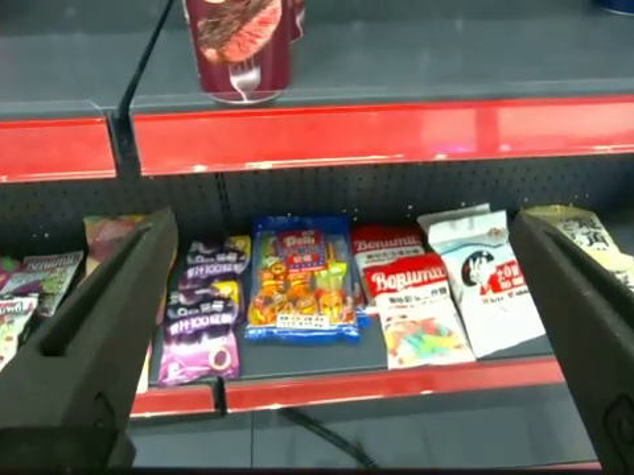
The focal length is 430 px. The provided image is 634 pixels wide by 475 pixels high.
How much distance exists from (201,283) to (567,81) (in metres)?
0.56

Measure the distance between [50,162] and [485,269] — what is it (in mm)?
593

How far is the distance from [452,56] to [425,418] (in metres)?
0.83

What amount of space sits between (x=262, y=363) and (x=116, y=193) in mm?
377

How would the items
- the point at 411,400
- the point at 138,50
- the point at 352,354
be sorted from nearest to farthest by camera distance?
the point at 138,50 < the point at 352,354 < the point at 411,400

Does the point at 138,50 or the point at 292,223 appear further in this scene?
the point at 292,223

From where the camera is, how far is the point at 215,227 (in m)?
0.78

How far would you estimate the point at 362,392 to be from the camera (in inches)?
24.21

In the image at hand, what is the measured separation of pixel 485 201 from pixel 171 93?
647 mm

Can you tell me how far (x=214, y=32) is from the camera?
0.872ft

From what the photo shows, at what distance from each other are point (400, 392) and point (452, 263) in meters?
0.21

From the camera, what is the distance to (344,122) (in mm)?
298

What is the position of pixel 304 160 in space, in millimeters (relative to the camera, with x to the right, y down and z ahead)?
(-9, -54, 307)

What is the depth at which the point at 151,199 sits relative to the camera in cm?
73.8

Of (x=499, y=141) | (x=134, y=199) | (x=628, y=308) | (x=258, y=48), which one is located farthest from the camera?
(x=134, y=199)

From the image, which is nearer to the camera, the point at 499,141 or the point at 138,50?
the point at 499,141

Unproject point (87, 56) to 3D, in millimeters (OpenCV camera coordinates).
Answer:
(-188, -149, 357)

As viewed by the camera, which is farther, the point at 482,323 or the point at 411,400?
the point at 411,400

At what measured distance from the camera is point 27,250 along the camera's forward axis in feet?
2.55

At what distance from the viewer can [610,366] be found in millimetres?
89

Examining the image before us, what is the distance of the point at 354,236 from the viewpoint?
2.530ft

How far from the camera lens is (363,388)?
0.61m

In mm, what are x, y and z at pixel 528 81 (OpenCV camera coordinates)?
(148, -109, 306)
